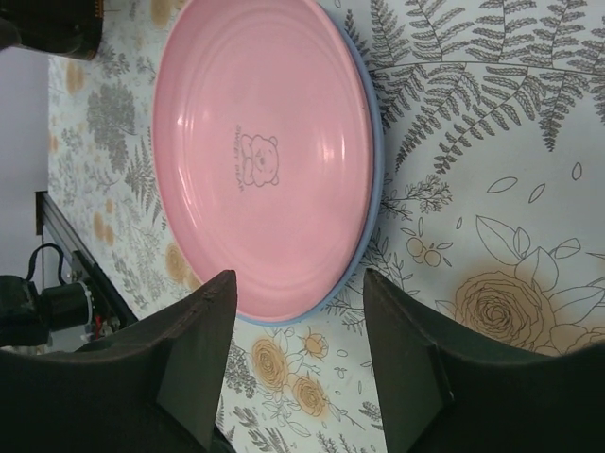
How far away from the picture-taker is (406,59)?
0.179 meters

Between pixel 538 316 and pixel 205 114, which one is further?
pixel 205 114

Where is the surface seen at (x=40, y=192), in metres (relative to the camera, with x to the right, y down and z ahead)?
(-0.507, -0.073, 0.709)

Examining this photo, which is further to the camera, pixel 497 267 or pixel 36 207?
pixel 36 207

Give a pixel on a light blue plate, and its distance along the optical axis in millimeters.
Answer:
[377, 162], 163 millimeters

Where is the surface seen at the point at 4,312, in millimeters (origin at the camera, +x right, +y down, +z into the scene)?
(-353, 97, 434)

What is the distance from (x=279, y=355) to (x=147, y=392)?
8.37 inches

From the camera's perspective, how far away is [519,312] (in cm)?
15.6

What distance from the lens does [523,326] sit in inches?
6.11

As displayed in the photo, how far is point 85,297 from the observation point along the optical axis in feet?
1.693

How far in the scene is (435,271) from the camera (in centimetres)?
18.0

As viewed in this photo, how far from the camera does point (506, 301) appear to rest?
15.9 cm

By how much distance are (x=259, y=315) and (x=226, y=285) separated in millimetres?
109

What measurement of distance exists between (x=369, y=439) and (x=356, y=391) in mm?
29

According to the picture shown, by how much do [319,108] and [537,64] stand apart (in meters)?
0.098

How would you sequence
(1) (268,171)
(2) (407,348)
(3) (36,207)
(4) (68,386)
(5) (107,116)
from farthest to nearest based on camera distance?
(3) (36,207)
(5) (107,116)
(1) (268,171)
(2) (407,348)
(4) (68,386)

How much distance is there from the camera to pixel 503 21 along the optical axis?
0.149 m

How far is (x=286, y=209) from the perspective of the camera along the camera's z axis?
227 mm
